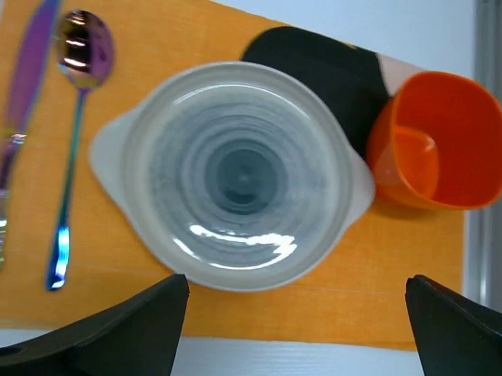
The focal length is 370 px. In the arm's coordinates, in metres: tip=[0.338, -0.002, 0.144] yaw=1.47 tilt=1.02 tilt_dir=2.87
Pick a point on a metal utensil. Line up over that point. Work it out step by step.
Metal utensil: pixel (84, 44)
Where the gripper would land: (248, 280)
Offset right in the image ≈ -0.125 m
Offset up in the image ≈ 0.173 m
Image right, in the arm's axes = (cos(yaw), sin(yaw)) = (cos(1.47), sin(1.47)) = (0.101, 0.995)
Image up, in the arm's axes = (-sin(yaw), cos(yaw)) = (-0.995, 0.101)
Move = offset right * image right + offset up * image up = -0.125 * (0.101, 0.995) + 0.173 * (-0.995, 0.101) = (-0.185, -0.107) m
New position = tip + move = (0.338, -0.002) + (-0.185, -0.107) = (0.153, -0.109) m
Length of the move = sqrt((-0.185)^2 + (-0.107)^2) = 0.214 m
Already lined up (within 0.02 m)? 0.214 >= 0.02, so no
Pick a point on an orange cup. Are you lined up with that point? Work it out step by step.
Orange cup: pixel (438, 144)
Where the gripper would land: (248, 280)
Offset right in the image ≈ 0.189 m
Offset up in the image ≈ 0.133 m
Image right, in the arm's axes = (cos(yaw), sin(yaw)) = (cos(1.47), sin(1.47)) = (0.101, 0.995)
Image up, in the arm's axes = (-sin(yaw), cos(yaw)) = (-0.995, 0.101)
Move = offset right * image right + offset up * image up = 0.189 * (0.101, 0.995) + 0.133 * (-0.995, 0.101) = (-0.113, 0.201) m
New position = tip + move = (0.338, -0.002) + (-0.113, 0.201) = (0.225, 0.199) m
Length of the move = sqrt((-0.113)^2 + 0.201^2) = 0.231 m
Lined up (within 0.02 m)? 0.231 >= 0.02, so no
